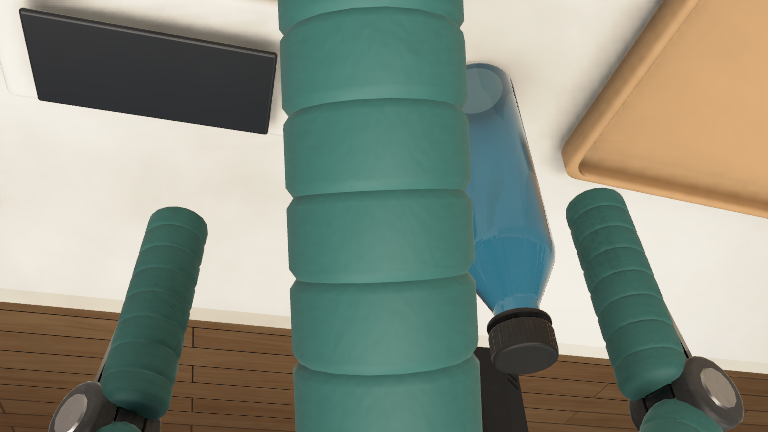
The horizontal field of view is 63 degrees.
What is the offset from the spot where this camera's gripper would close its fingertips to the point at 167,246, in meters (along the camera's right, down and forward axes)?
(-0.047, 0.027, 0.008)

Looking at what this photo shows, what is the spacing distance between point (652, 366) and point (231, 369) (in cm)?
242.2

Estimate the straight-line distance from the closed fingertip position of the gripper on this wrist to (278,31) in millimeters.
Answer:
140

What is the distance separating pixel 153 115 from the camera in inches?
10.74

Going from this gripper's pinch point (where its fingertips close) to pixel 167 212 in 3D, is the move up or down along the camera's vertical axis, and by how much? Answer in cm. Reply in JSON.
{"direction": "down", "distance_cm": 1.9}

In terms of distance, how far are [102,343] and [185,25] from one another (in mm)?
2231

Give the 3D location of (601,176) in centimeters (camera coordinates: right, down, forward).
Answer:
(11.0, -2.0, 32.0)

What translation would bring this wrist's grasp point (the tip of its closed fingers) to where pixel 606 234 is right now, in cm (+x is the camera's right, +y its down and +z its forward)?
(4.9, 2.4, 0.7)

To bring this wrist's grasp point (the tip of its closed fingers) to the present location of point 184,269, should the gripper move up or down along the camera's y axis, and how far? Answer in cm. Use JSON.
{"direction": "down", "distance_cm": 3.2}

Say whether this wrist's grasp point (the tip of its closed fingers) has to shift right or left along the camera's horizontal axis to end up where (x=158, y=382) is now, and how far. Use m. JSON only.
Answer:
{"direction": "left", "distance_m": 0.043}

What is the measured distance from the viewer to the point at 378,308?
4.1 cm

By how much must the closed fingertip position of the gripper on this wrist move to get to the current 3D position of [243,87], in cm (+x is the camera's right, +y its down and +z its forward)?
(-5.8, -3.3, 13.2)

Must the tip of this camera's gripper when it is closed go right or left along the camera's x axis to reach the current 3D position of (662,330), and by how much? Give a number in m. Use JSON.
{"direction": "right", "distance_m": 0.054}

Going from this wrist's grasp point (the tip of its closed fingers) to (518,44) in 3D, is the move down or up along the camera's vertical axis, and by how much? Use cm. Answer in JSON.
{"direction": "up", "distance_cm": 5.6}

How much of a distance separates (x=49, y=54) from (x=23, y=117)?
70mm

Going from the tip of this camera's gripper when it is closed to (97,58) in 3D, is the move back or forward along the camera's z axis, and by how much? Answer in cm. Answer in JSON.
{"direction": "forward", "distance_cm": 11.9}

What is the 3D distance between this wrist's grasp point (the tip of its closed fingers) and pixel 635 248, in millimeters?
61

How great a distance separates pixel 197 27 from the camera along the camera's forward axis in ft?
0.824

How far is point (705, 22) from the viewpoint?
0.874 feet

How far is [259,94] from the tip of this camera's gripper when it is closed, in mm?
148
